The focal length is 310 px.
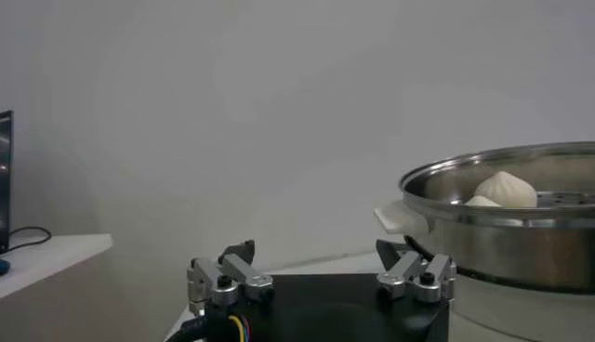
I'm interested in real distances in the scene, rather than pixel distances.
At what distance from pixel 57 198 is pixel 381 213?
0.775 meters

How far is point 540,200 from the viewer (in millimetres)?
439

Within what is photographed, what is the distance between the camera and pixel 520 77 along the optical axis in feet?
2.116

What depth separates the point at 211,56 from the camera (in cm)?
65.9

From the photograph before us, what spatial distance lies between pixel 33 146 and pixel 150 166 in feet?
0.919

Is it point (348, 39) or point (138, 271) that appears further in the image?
point (138, 271)

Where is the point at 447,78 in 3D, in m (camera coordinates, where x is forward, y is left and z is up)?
(0.650, -0.315, 0.204)

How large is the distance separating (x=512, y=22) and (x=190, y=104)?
0.704m

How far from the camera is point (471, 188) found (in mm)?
479

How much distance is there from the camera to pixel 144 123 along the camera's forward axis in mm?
692

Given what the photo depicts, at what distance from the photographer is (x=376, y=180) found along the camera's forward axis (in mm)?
699

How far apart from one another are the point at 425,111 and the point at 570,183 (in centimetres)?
29.7

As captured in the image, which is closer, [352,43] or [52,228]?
[352,43]

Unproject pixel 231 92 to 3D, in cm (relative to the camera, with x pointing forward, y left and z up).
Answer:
(67.3, 15.3, 17.9)

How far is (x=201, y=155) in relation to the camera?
0.702 metres

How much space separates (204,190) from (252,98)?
24.1cm

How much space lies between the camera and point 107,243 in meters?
0.474

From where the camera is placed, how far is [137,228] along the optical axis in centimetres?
74.1

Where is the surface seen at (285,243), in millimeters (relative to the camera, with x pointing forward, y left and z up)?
(735, 35, -168)

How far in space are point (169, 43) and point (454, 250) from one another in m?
0.668

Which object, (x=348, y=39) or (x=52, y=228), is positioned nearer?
(x=348, y=39)
